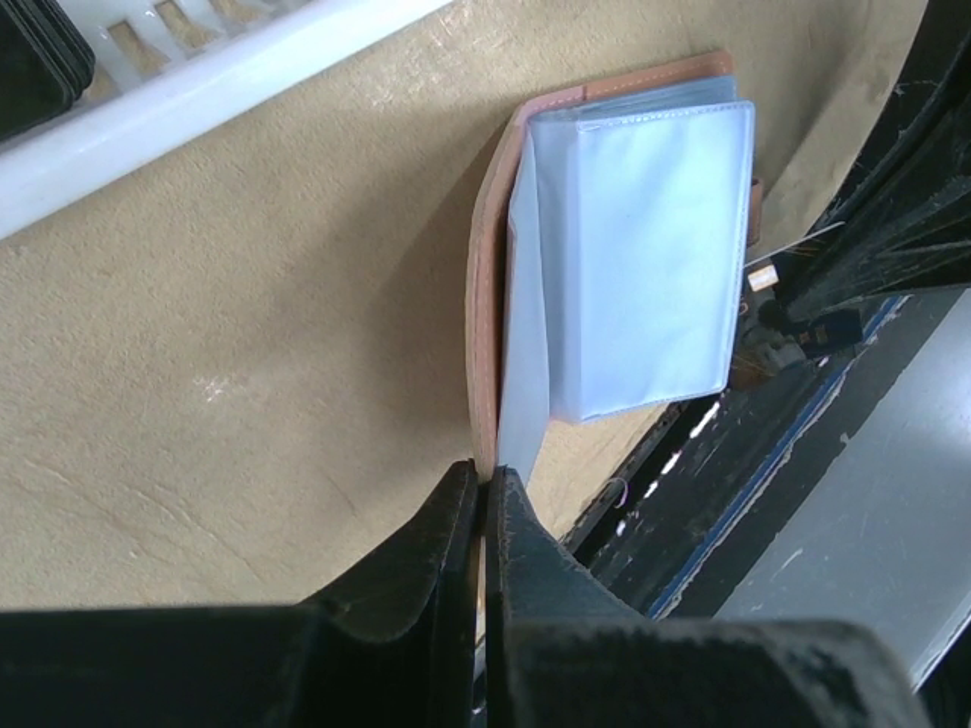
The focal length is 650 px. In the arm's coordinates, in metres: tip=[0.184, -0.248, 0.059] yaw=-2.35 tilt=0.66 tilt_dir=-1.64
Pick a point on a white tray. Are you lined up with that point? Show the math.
White tray: at (181, 79)
Spot straight below the gripper: (399, 387)
Error right in the picture ≈ -0.048 m
Error up in the picture ≈ 0.082 m
Picture right, in the arm's axes = (cos(yaw), sin(yaw)) = (cos(-2.35), sin(-2.35)) = (-0.703, -0.711)
Picture up, in the arm's axes = (-sin(yaw), cos(yaw)) = (0.711, -0.703)
Move = error right * picture right + error up * picture up = -0.048 * (-0.703, -0.711) + 0.082 * (0.711, -0.703) = (0.092, -0.024) m
Goal = tip + move = (0.184, -0.248) + (0.092, -0.024) = (0.276, -0.272) m
Length of the move = sqrt(0.092^2 + (-0.024)^2) = 0.095 m
Lined up (within 0.02 m)? 0.095 >= 0.02, so no
